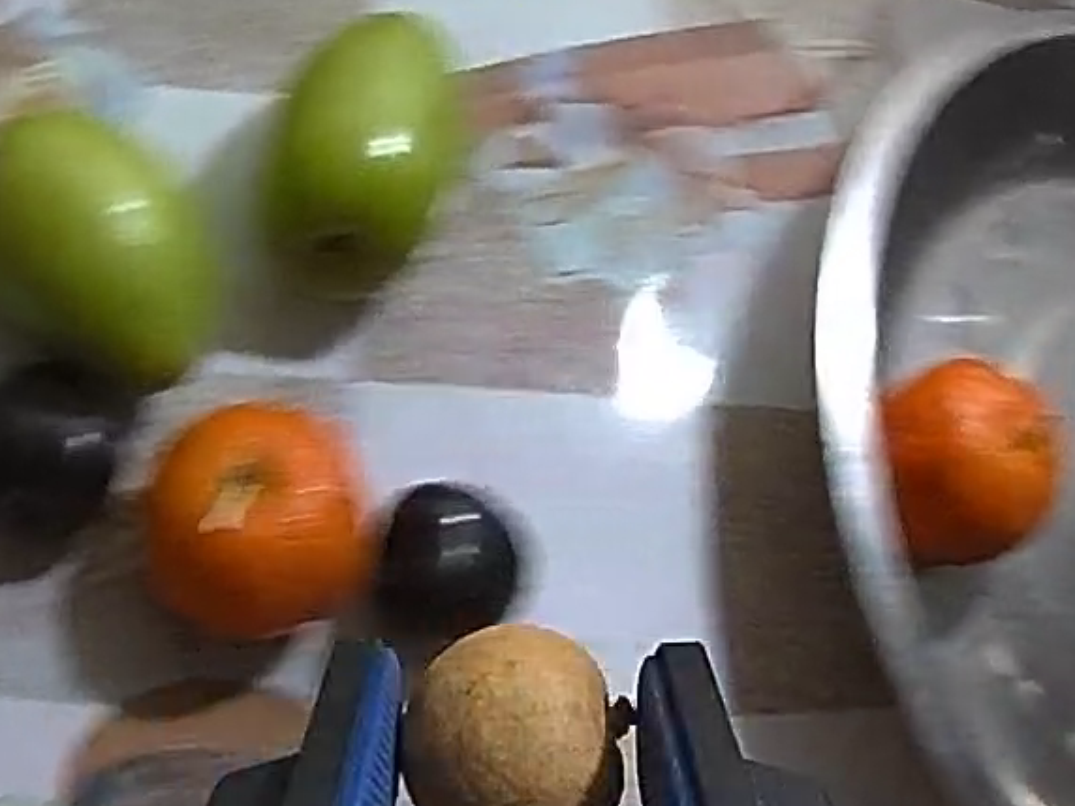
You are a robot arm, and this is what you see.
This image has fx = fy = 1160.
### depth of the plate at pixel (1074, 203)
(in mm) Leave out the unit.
267

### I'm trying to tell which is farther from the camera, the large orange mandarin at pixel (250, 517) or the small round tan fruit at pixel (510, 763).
large orange mandarin

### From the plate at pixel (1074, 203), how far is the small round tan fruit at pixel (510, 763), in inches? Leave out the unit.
9.0

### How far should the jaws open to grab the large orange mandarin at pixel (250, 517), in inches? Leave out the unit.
1.3

